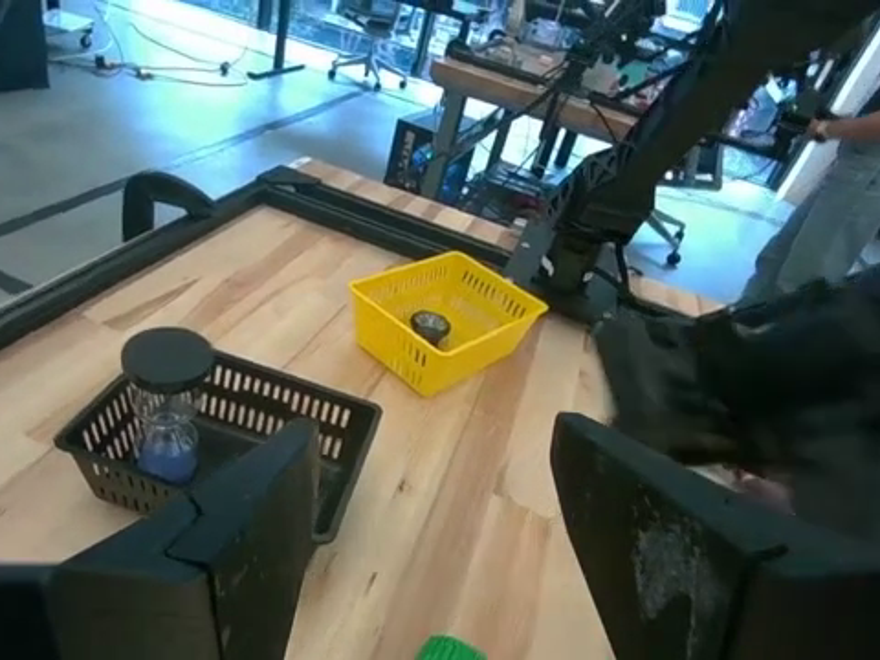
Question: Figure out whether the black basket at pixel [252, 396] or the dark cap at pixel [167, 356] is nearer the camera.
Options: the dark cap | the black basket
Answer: the dark cap

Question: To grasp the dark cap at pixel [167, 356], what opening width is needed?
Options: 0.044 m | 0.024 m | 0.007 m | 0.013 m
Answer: 0.044 m

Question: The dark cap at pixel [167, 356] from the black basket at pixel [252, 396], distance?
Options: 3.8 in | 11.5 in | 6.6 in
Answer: 3.8 in

